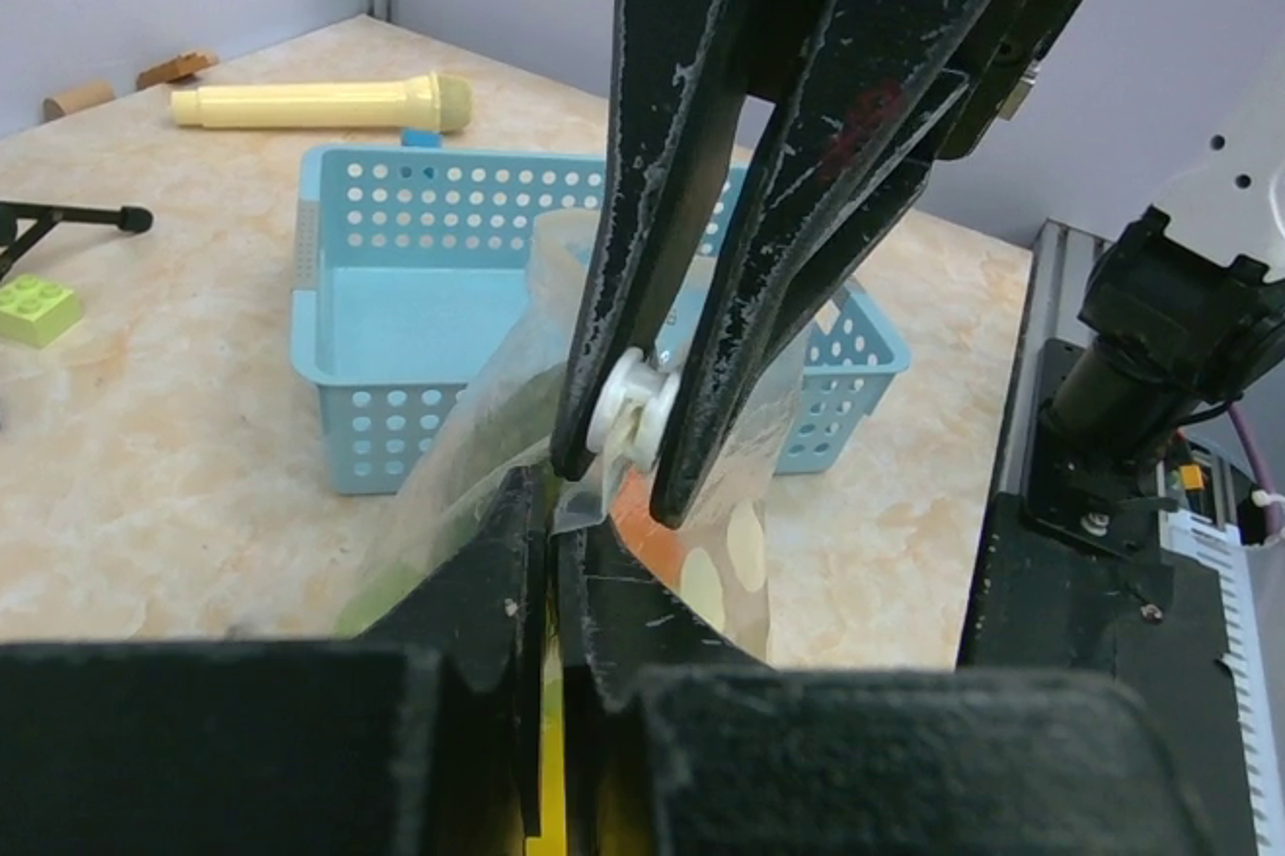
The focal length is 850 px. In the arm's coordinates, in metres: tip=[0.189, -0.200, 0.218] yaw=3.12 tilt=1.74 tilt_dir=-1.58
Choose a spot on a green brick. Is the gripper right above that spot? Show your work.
Green brick: pixel (28, 311)
Spot straight below the gripper: (549, 497)
Error right in the image: about -0.262 m
Error up in the image: about 0.266 m
Image right, in the arm's axes = (cos(yaw), sin(yaw)) = (cos(3.12), sin(3.12)) = (-1.000, 0.022)
Image up, in the arm's axes = (-sin(yaw), cos(yaw)) = (-0.022, -1.000)
Move = error right * image right + error up * image up = -0.262 * (-1.000, 0.022) + 0.266 * (-0.022, -1.000) = (0.256, -0.272) m
Goal = tip + move = (0.189, -0.200) + (0.256, -0.272) = (0.445, -0.472) m
Length of the move = sqrt(0.256^2 + (-0.272)^2) = 0.374 m
Lined up (within 0.02 m)? 0.374 >= 0.02, so no
